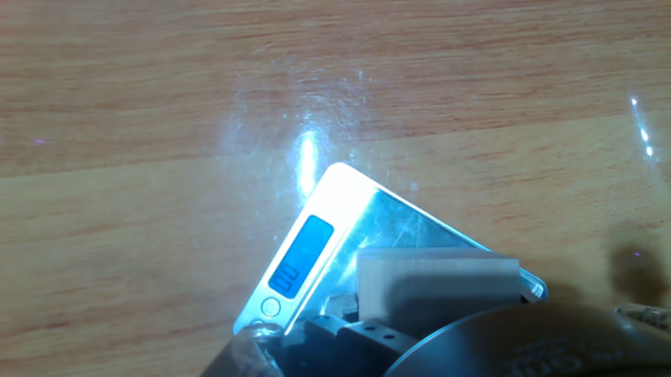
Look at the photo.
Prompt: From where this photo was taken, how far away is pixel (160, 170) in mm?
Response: ~261mm

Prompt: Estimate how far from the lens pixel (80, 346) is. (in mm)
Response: ~256mm

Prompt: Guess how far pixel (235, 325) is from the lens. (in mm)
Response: ~243mm

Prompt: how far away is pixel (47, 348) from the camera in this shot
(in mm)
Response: ~256mm

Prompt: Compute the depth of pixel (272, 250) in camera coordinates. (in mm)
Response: ~256mm

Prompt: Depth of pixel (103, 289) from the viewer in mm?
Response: ~258mm

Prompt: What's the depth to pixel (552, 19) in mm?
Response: ~260mm

